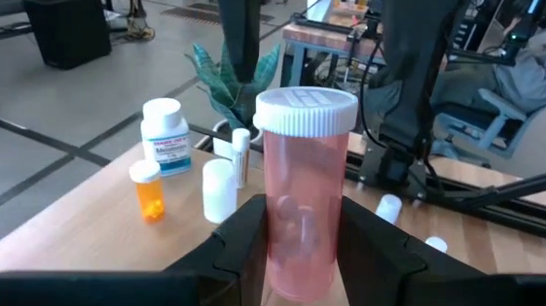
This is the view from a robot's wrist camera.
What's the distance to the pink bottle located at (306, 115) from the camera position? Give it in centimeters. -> The pink bottle located at (306, 115) sits about 7.5 cm away.
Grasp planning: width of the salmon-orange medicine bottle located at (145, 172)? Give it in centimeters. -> 2.2 cm or so.
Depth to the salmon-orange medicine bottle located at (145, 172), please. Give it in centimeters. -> Roughly 28.7 cm.
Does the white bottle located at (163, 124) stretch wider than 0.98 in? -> yes
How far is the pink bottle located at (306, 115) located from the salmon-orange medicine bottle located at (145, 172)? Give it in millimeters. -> 248 mm
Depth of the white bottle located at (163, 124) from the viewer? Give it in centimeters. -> That's 34.0 cm.
